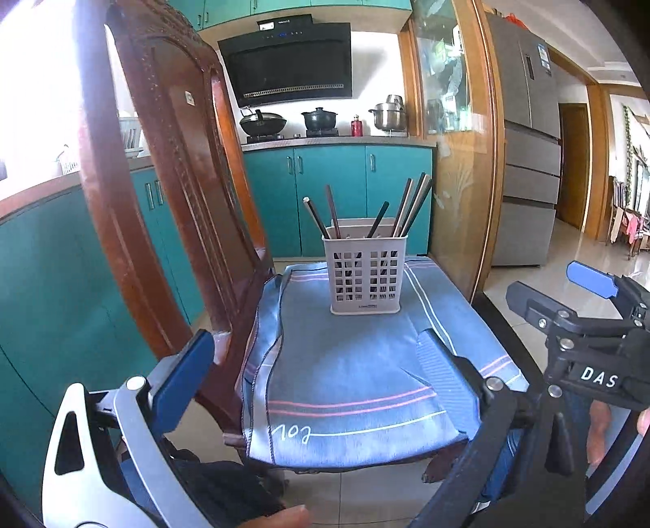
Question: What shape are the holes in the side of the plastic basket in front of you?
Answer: The holes in the basket's side are roughly rectangular and arranged in a grid.

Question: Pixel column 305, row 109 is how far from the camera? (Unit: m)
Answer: 1.65 m

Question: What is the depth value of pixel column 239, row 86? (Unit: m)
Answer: 1.47 m

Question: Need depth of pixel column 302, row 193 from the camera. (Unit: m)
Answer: 1.46 m

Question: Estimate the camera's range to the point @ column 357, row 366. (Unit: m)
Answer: 0.34 m

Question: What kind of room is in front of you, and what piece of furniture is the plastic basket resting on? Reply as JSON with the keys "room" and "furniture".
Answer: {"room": "kitchen", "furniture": "chair"}

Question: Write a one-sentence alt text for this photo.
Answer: A gripper reaches toward a plastic basket of dark stick-like utensils on a cloth-covered wooden chair, with teal kitchen cabinets behind it.

